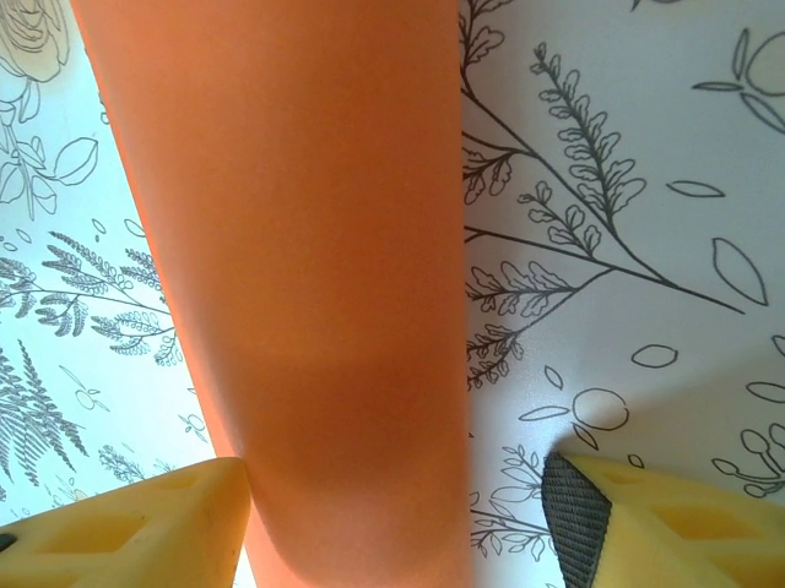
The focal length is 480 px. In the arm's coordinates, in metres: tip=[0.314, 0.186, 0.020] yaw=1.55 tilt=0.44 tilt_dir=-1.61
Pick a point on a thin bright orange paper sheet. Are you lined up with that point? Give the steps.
Thin bright orange paper sheet: at (287, 129)
Spot straight below the gripper: (402, 475)
Error right in the picture ≈ -0.015 m
Error up in the picture ≈ 0.065 m
Picture right, in the arm's axes = (cos(yaw), sin(yaw)) = (cos(1.55), sin(1.55)) = (0.021, 1.000)
Picture up, in the arm's axes = (-sin(yaw), cos(yaw)) = (-1.000, 0.021)
Move = error right * picture right + error up * picture up = -0.015 * (0.021, 1.000) + 0.065 * (-1.000, 0.021) = (-0.065, -0.014) m
New position = tip + move = (0.314, 0.186) + (-0.065, -0.014) = (0.249, 0.172) m
Distance to move = sqrt((-0.065)^2 + (-0.014)^2) = 0.066 m
Lined up (within 0.02 m)? 0.066 >= 0.02, so no
